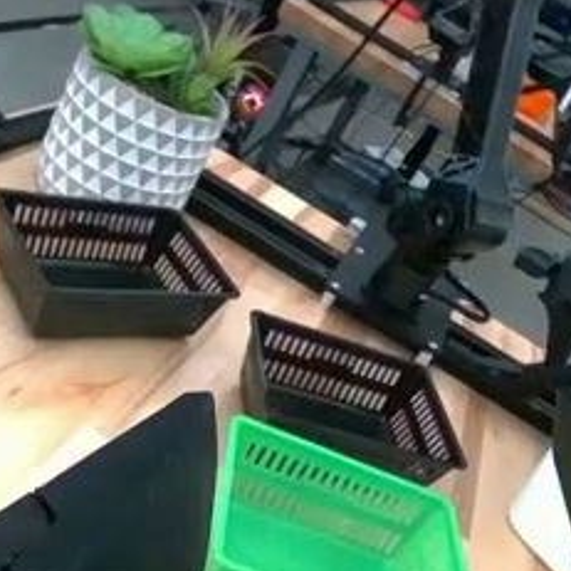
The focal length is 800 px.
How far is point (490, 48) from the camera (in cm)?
70.4
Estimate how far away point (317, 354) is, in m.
0.611
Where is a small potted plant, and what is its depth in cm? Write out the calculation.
Location: (142, 109)
Endpoints: (69, 79), (222, 127)
Span in pixels = √((222 - 69)² + (127 - 79)²) = 160 px
Actual span ≈ 12.7 cm
Distance = focal length · actual span / span in pixels = 800 · 12.7 / 160 = 63.5 cm
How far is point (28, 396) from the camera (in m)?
0.483
